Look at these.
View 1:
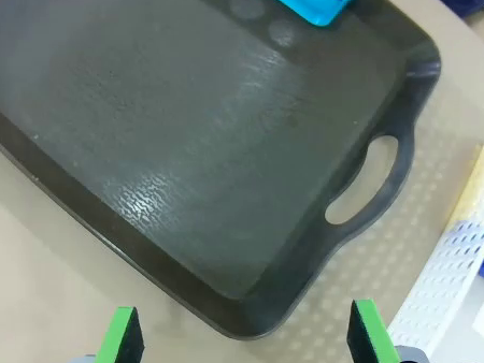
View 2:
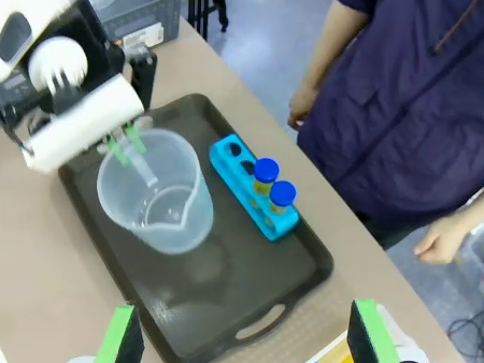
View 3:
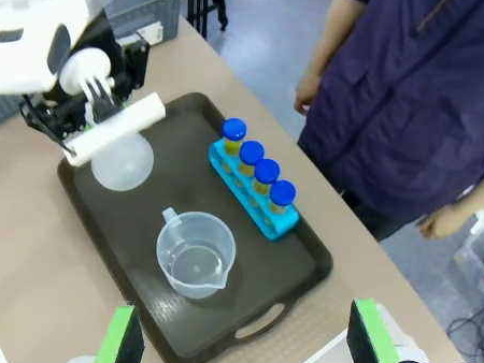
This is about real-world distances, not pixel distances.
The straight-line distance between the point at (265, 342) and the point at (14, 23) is 49.6 cm.
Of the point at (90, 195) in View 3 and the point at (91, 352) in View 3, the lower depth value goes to the point at (91, 352) in View 3.
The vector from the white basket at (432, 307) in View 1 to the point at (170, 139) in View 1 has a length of 21.3 cm.
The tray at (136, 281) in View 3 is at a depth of 54.7 cm.
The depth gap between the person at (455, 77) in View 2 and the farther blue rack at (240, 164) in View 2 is 10.8 cm.
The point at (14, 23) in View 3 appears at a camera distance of 20.7 cm.
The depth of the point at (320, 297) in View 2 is 56.5 cm.
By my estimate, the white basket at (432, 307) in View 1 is 23.0 cm from the camera.
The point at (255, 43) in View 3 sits 207.2 cm from the camera.
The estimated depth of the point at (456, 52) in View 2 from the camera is 46.1 cm.
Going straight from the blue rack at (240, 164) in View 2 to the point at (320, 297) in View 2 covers 23.5 cm.
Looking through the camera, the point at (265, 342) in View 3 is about 52.8 cm away.
